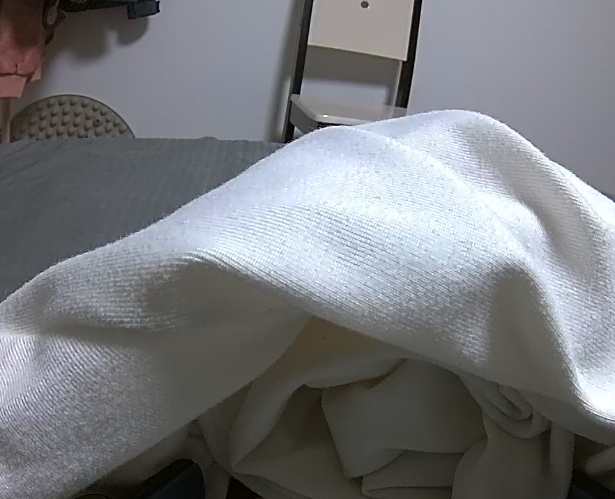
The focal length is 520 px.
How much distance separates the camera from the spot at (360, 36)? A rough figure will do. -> about 58 inches
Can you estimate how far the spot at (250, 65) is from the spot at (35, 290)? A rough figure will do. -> about 61 inches
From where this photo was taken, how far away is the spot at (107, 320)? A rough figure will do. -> about 3 inches
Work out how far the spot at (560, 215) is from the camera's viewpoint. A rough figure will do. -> about 4 inches
